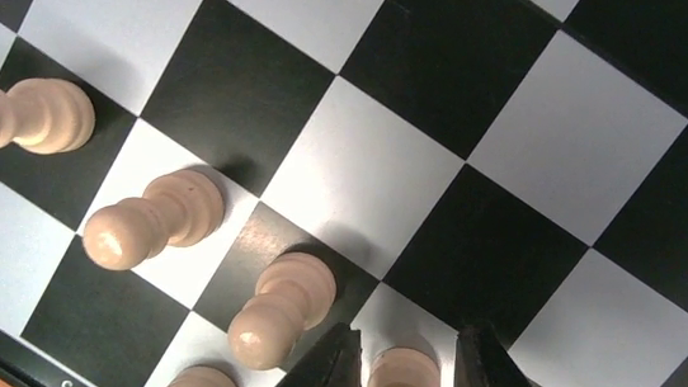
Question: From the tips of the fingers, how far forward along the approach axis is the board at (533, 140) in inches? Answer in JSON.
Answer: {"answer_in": 0.9}

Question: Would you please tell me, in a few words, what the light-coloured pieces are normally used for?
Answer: Playing chess

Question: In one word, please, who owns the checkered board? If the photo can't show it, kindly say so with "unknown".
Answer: Unknown

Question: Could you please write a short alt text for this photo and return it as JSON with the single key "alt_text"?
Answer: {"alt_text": "Close-up view from above of light wooden chess pieces on a black and white checkered board, with dark gripper fingers at the bottom edge."}

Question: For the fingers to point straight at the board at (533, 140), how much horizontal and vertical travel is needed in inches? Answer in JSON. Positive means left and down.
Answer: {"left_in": -0.9, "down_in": -1.4}

